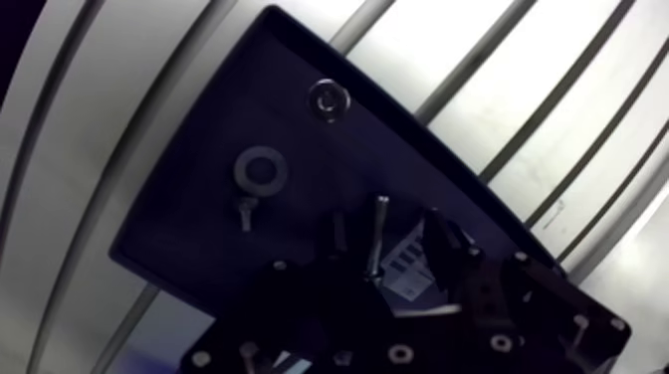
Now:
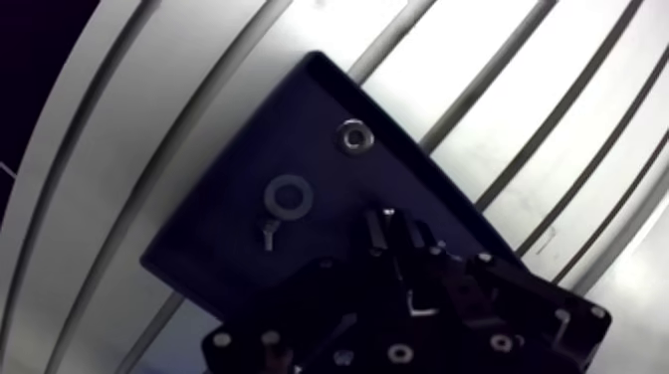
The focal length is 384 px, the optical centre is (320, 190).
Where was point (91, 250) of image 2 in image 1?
[67, 230]
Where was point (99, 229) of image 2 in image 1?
[74, 207]
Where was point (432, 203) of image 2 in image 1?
[436, 172]
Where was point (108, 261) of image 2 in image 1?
[86, 241]
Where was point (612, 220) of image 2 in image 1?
[621, 194]
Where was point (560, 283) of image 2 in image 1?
[567, 259]
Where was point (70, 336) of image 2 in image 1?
[52, 323]
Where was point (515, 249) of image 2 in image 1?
[522, 223]
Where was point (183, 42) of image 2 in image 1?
out of view
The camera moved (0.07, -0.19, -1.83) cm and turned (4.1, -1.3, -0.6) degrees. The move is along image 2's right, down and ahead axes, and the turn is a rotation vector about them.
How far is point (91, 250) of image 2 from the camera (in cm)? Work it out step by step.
Same point in image 1: (67, 230)
Lens distortion: too large to triangulate
Depth ≈ 19.3 cm
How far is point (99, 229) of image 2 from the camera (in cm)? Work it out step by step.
Same point in image 1: (74, 207)
Lens distortion: too large to triangulate
Depth ≈ 18.9 cm
